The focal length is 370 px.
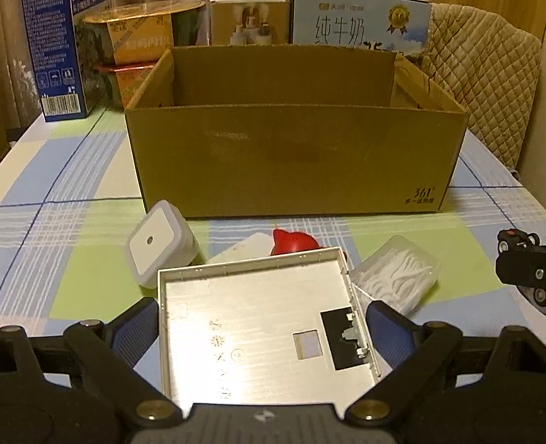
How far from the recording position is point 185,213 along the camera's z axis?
0.375 meters

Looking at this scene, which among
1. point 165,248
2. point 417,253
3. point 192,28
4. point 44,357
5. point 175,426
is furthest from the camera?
point 192,28

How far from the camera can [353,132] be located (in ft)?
1.056

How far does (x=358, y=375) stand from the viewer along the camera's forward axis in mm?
134

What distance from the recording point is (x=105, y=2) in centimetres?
57.8

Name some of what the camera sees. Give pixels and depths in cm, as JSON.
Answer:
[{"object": "silver square tray", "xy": [258, 321], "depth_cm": 15.1}, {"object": "small white box", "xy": [247, 17], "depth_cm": 52.5}, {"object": "white flat box", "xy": [243, 250], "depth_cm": 32.9}, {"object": "white night light", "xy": [158, 248], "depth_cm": 29.1}, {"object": "open cardboard box", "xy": [297, 160], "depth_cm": 33.9}]

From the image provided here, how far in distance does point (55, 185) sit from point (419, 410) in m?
0.487

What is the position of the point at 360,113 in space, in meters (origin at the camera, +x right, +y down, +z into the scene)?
(0.078, -0.095, 0.309)

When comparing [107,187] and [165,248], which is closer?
[165,248]

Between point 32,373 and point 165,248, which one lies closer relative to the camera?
point 32,373

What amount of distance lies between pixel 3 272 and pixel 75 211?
0.374 feet

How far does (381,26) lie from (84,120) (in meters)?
0.548

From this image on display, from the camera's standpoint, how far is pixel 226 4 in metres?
0.505

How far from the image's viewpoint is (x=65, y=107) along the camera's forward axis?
542 mm

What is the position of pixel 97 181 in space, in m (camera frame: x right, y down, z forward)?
(-0.223, -0.051, 0.428)

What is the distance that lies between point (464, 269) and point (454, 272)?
0.014 metres

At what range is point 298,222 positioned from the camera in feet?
1.261

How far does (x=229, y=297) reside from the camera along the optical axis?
15.8 cm
